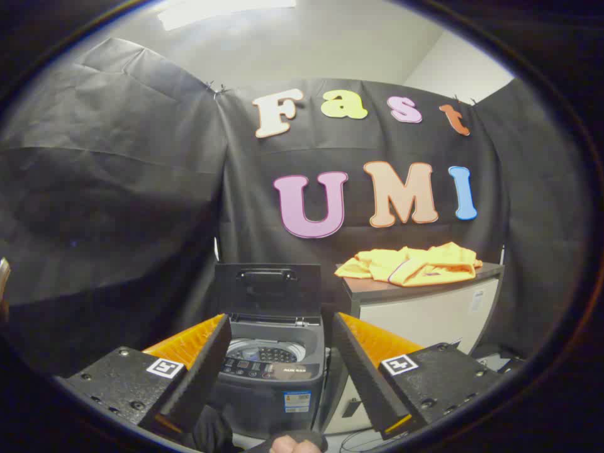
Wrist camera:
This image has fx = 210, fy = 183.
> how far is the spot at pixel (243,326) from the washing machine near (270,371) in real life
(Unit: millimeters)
around 299 mm
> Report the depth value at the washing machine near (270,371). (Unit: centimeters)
around 34 cm
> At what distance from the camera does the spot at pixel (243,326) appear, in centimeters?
around 61 cm
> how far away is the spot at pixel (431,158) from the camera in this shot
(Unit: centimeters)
around 78 cm
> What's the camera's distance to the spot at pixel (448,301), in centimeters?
around 30 cm
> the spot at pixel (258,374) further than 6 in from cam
yes
